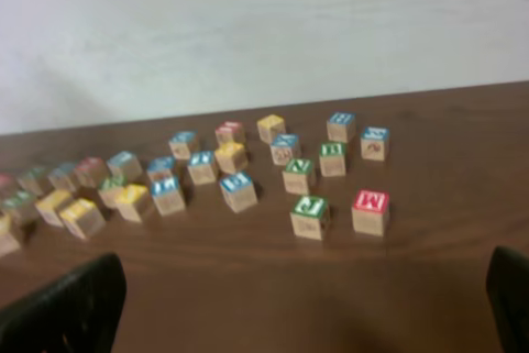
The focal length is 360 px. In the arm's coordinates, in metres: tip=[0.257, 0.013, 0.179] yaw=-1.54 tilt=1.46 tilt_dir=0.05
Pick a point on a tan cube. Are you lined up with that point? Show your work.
Tan cube: at (81, 217)
Going straight down, the gripper lands: below the image
Error right in the image ≈ -0.276 m
Error up in the image ≈ 0.240 m
Image right, in the arm's axes = (cos(yaw), sin(yaw)) = (cos(-1.54), sin(-1.54)) = (0.031, -1.000)
Image up, in the arm's axes = (-sin(yaw), cos(yaw)) = (1.000, 0.031)
Move = error right × image right + error up × image up = -0.276 × (0.031, -1.000) + 0.240 × (1.000, 0.031) = (0.231, 0.283) m
Target = tip + move = (0.257, 0.013) + (0.231, 0.283) = (0.488, 0.296) m
Distance to move = √(0.231² + 0.283²) = 0.365 m
Lined up (within 0.02 m)? 0.365 ≥ 0.02, so no
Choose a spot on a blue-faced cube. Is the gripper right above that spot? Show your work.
Blue-faced cube: at (235, 184)
Going straight down, the gripper lands: below the image
Error right in the image ≈ -0.099 m
Error up in the image ≈ 0.261 m
Image right, in the arm's axes = (cos(yaw), sin(yaw)) = (cos(-1.54), sin(-1.54)) = (0.031, -1.000)
Image up, in the arm's axes = (-sin(yaw), cos(yaw)) = (1.000, 0.031)
Move = error right × image right + error up × image up = -0.099 × (0.031, -1.000) + 0.261 × (1.000, 0.031) = (0.258, 0.107) m
Target = tip + move = (0.257, 0.013) + (0.258, 0.107) = (0.515, 0.120) m
Distance to move = √(0.258² + 0.107²) = 0.279 m
Lined up (within 0.02 m)? 0.279 ≥ 0.02, so no
